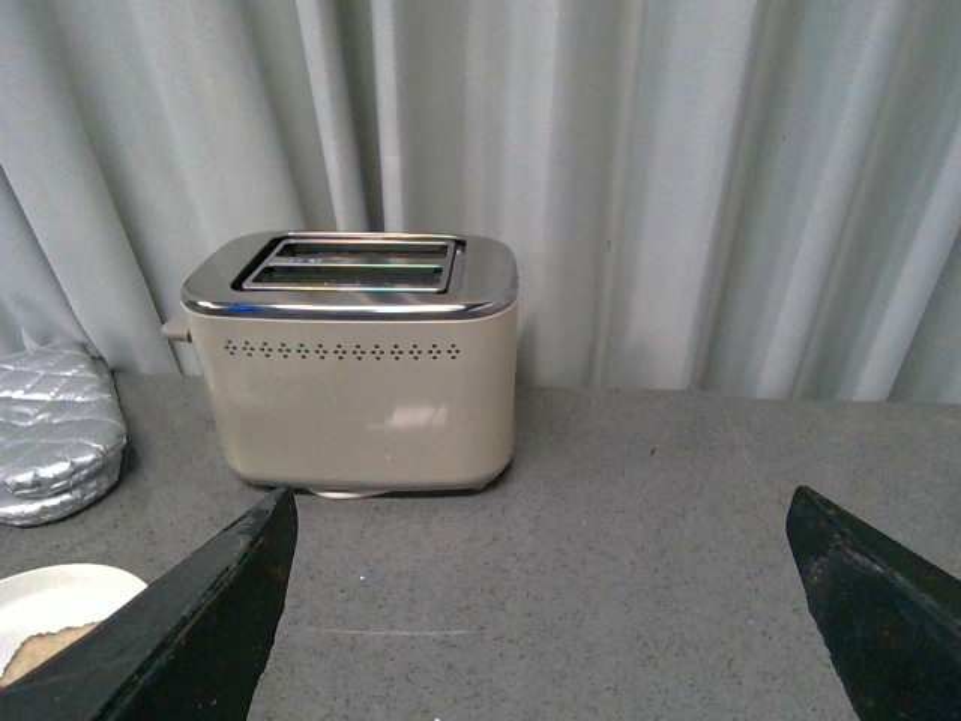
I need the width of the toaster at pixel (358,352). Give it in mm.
236mm
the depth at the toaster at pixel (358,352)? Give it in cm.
42.6cm
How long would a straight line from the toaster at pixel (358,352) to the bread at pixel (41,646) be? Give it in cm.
25.5cm
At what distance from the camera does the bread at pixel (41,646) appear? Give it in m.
0.345m
